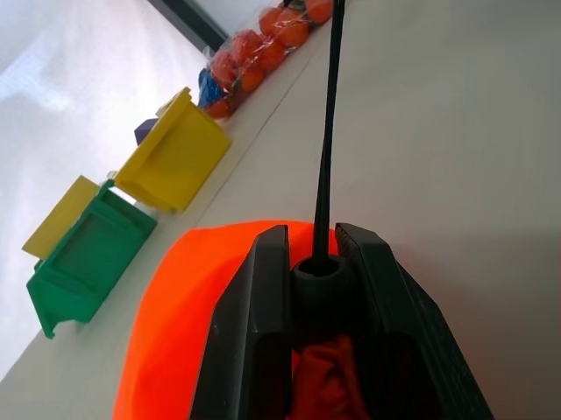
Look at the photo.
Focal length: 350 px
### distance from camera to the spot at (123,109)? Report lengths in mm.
855 millimetres

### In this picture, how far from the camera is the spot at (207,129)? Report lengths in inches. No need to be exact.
15 inches

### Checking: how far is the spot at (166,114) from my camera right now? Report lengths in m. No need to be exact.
0.36 metres

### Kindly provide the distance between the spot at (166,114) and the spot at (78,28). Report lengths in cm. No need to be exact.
66 centimetres

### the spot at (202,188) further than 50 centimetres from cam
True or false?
False

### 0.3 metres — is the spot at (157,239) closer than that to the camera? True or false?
False

